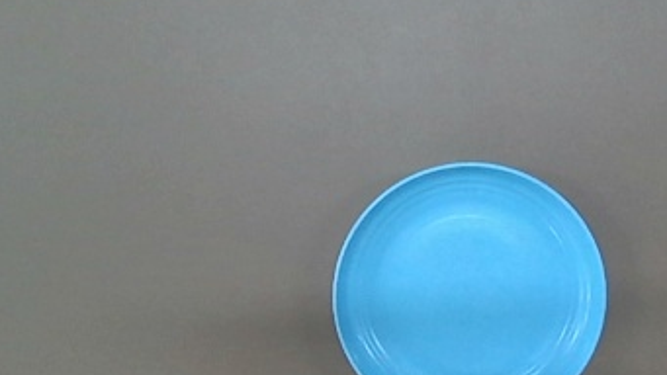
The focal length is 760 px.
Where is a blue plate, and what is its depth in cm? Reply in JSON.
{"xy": [468, 293], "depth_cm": 56.7}
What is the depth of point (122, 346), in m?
0.580
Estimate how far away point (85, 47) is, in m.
0.552
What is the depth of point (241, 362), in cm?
58.0
